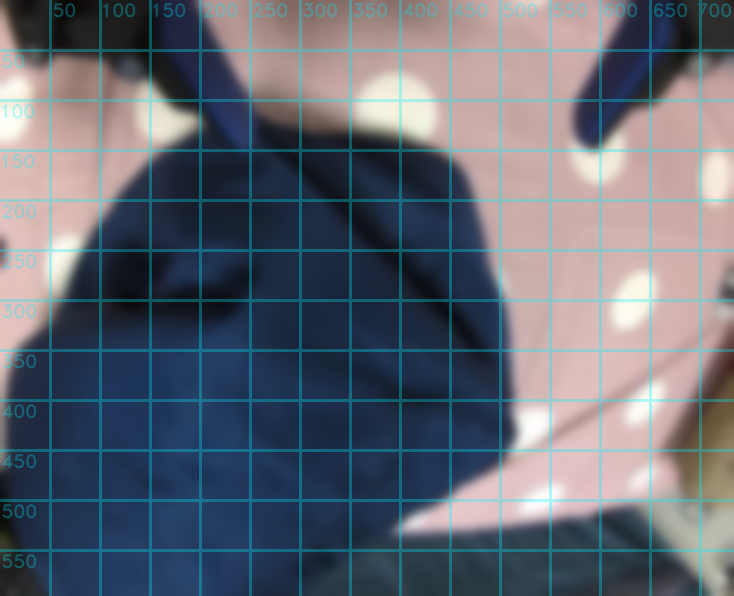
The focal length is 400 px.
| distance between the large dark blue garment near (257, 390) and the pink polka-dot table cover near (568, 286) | 33.2 centimeters |
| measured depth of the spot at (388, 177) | 23.1 centimeters |
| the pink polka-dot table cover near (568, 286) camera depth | 36.6 centimeters |
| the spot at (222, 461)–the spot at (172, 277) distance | 7.7 centimeters |
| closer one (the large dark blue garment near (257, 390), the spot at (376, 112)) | the large dark blue garment near (257, 390) |
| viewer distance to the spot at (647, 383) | 42.0 centimeters |
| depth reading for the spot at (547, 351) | 38.9 centimeters |
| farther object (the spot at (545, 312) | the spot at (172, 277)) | the spot at (545, 312) |
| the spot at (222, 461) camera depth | 14.7 centimeters |
